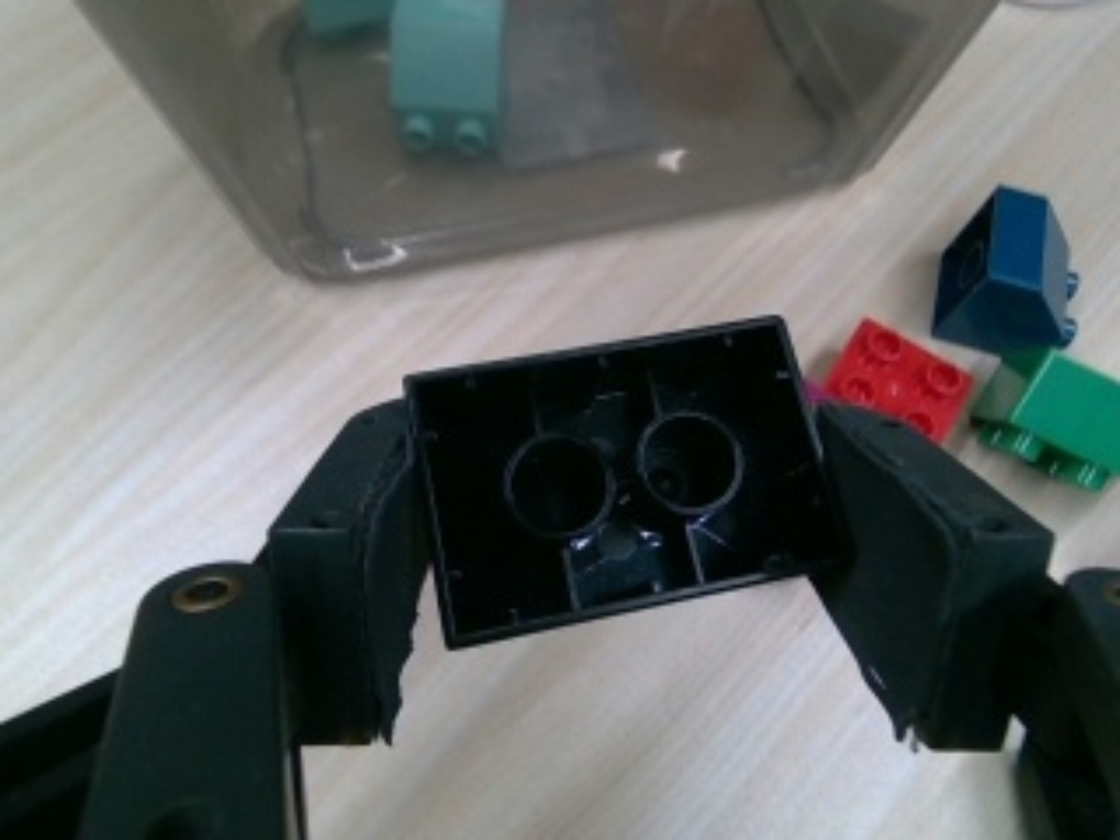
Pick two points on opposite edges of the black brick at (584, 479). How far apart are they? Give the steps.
Physical size ≈ 4.9 cm
Endpoints: (428, 514), (815, 430)
Size in the image = √((815 − 428)² + (514 − 430)²) = 396 px
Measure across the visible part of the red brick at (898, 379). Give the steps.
Physical size ≈ 3.3 cm
Endpoints: (842, 355), (964, 407)
Size in the image = √((964 − 842)² + (407 − 355)²) = 133 px
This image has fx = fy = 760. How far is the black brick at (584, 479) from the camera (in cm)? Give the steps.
Depth = focal length × physical size / size in the image = 760 × 4.9 / 396 = 9.4 cm
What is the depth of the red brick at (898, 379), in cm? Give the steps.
Depth = focal length × physical size / size in the image = 760 × 3.3 / 133 = 18.9 cm
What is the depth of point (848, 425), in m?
0.094
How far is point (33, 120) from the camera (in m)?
0.247
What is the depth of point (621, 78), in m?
0.173
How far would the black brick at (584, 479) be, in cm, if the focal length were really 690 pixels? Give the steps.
Depth = focal length × physical size / size in the image = 690 × 4.9 / 396 = 8.5 cm
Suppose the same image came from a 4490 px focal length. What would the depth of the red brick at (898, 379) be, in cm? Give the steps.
Depth = focal length × physical size / size in the image = 4490 × 3.3 / 133 = 111.4 cm
